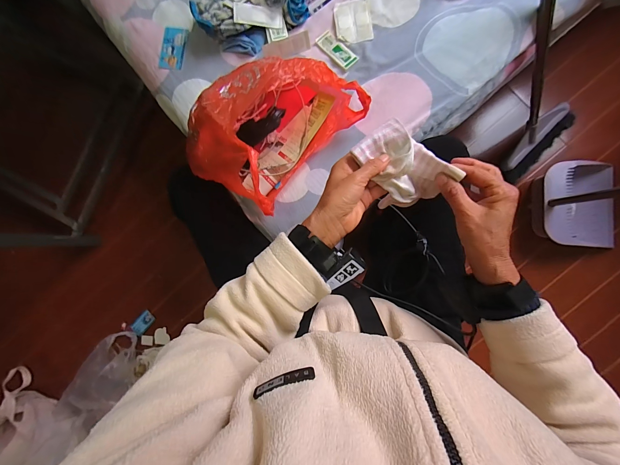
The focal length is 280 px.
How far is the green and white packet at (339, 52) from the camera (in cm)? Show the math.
Edges: (320, 35), (353, 65)
Physical size ≈ 8.4 cm
Apparent size = sqrt((353 - 320)^2 + (65 - 35)^2) = 45 px
Depth = focal length * physical size / apparent size = 280 * 8.4 / 45 = 52.3 cm
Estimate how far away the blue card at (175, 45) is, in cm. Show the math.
Edges: (177, 27), (169, 69)
Physical size ≈ 9.0 cm
Apparent size = sqrt((177 - 169)^2 + (69 - 27)^2) = 43 px
Depth = focal length * physical size / apparent size = 280 * 9.0 / 43 = 58.6 cm
